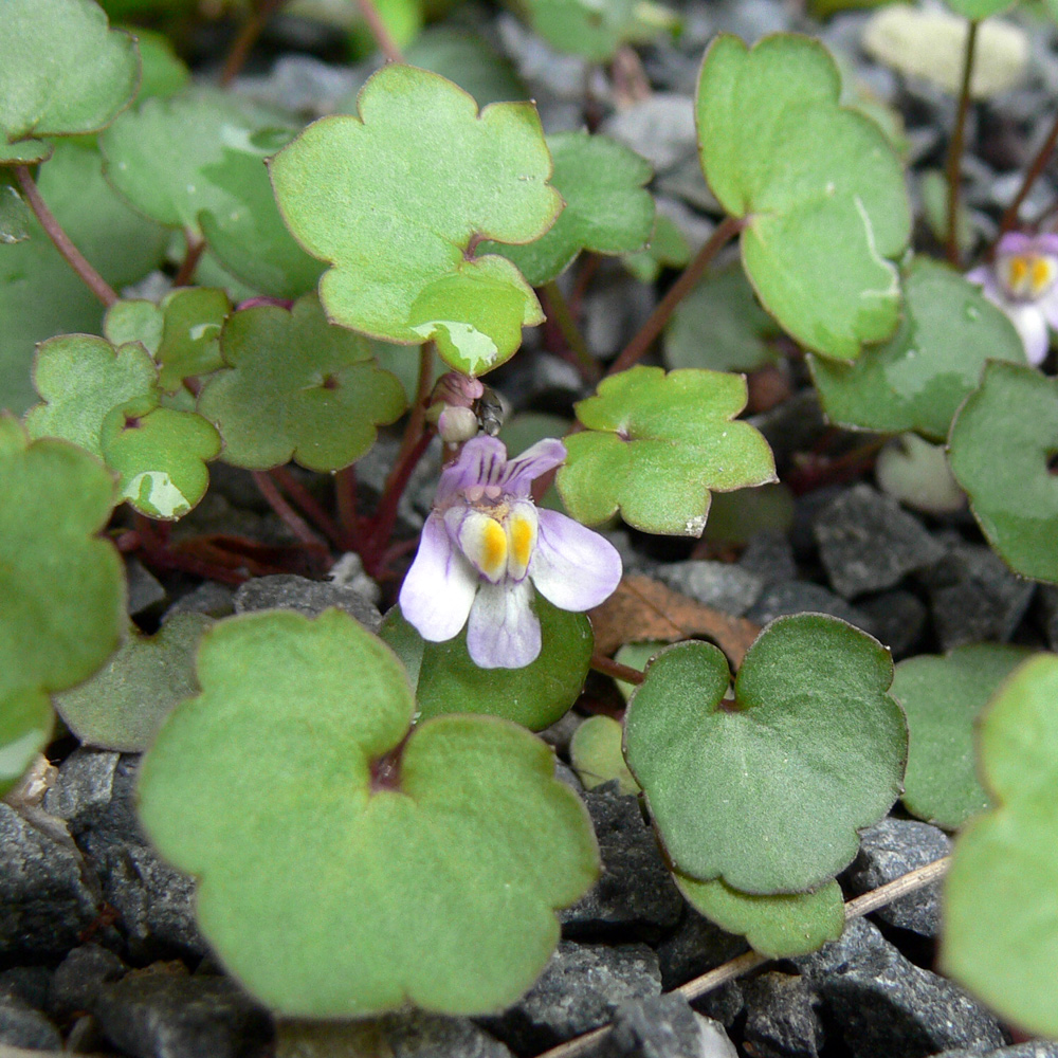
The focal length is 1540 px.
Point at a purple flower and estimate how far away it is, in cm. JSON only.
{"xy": [502, 557], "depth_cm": 7.8}
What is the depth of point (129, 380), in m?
0.083
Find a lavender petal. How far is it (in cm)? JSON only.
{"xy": [438, 585], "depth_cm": 7.7}
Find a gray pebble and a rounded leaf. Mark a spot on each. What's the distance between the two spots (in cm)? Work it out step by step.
Gray pebble: at (623, 873), depth ≈ 8.1 cm
Rounded leaf: at (359, 826), depth ≈ 7.1 cm
Offset across the image ≈ 1.3 cm
Depth offset = 8.1 - 7.1 = 1.0 cm
Distance = √(offset across the image² + depth offset²) = √(1.3² + 1.0²) = 1.6 cm
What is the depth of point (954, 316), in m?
0.099
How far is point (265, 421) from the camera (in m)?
0.083
